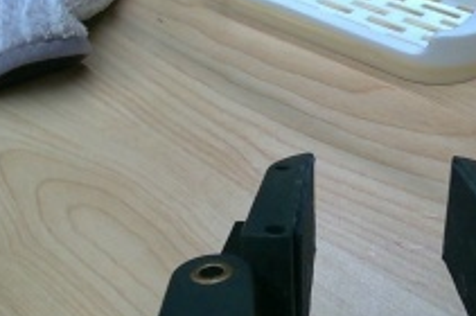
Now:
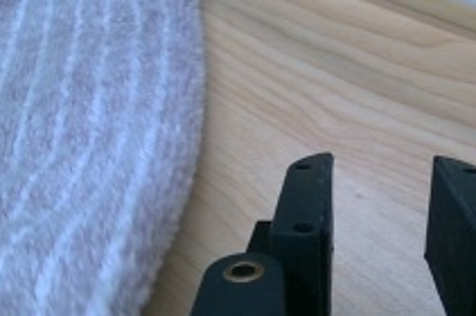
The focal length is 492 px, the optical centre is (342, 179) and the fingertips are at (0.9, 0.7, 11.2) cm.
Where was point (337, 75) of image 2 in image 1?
[273, 118]
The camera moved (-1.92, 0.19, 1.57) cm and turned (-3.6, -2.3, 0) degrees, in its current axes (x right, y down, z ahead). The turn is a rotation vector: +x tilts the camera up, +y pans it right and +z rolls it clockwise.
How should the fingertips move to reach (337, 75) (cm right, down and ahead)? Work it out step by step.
Match in image 1: (273, 118)
Lens distortion: small
With the camera's turn undone = (273, 118) rotated by (3.6, 2.3, 0) degrees = (292, 87)
Parallax in x = 292 - 337 = -45 px
Pixels from centre = 292 - 342 = -50 px
Depth = (focal length × move right - pixels from centre × move ahead) / parallax = (492 × (-1.92) - (-50) × 1.57) / (-45) = (-944.64 - (-78.5)) / (-45) = -866.14 / (-45) = 19.2 cm
Right of the camera = (x - centre x) × depth / focal length = (337 - 342) × 19.2 / 492 = -0.2 cm
Down from the camera = (y - centre y) × depth / focal length = (75 - 179) × 19.2 / 492 = -4.1 cm
From the fingertips = (right, down, depth) - fingertips = (-0.2, -4.1, 19.2) - (0.9, 0.7, 11.2) = (-1.1, -4.8, 8.0) cm
If I closed now, would that point be between the fingertips? no
